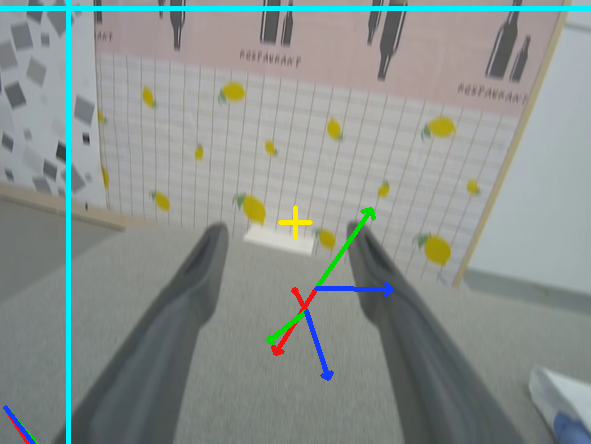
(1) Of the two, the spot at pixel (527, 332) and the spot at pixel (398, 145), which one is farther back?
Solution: spot at pixel (398, 145)
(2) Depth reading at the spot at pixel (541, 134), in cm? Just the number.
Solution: 97.6
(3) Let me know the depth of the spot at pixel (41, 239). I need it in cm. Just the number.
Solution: 102.9
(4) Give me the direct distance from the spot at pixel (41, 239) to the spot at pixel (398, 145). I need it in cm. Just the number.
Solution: 126.2
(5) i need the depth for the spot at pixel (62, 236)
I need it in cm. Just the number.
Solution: 105.5
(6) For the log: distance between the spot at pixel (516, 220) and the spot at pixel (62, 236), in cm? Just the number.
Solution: 163.8
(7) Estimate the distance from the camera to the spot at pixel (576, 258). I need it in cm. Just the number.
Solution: 111.0
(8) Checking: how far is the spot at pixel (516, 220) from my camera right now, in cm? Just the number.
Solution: 109.1
